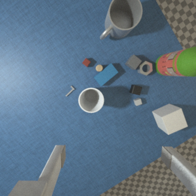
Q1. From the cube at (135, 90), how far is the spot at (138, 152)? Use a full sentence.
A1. Between the cube at (135, 90) and the spot at (138, 152), the distance is 23.6cm.

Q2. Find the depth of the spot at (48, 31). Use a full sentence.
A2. The distance from the camera to the spot at (48, 31) is 39.5cm.

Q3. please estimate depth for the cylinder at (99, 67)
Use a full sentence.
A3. The range from the camera to the cylinder at (99, 67) is 39.7cm.

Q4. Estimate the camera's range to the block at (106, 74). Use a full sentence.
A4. From the viewpoint of this photo, the block at (106, 74) is 40.7cm away.

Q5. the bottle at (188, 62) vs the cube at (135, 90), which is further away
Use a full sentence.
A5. From the camera's viewpoint, the farther of the bottle at (188, 62) and the cube at (135, 90) is the cube.

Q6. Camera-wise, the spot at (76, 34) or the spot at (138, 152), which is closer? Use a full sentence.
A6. Between the spot at (76, 34) and the spot at (138, 152), the one more in the foreground is the spot at (76, 34).

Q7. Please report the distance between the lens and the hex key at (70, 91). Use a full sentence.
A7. From where the picture was taken, the hex key at (70, 91) is about 42.8cm away.

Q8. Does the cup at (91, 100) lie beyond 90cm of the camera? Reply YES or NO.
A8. NO

